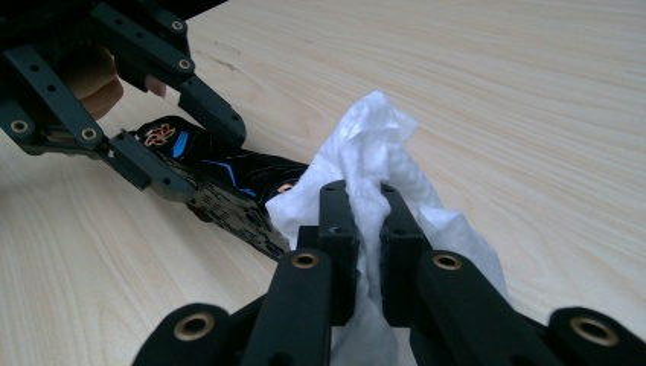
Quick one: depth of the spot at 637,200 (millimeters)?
Roughly 169 mm from the viewpoint.
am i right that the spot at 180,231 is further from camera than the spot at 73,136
yes
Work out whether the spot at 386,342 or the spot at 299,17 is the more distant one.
Probably the spot at 299,17.
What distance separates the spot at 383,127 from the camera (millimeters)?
The spot at 383,127 sits about 102 mm away.
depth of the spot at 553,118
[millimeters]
Depth: 219 mm.
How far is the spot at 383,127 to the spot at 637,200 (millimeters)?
160 mm
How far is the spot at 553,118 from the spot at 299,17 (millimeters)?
The distance is about 316 mm.
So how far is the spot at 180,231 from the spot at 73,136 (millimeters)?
That's roughly 87 mm.
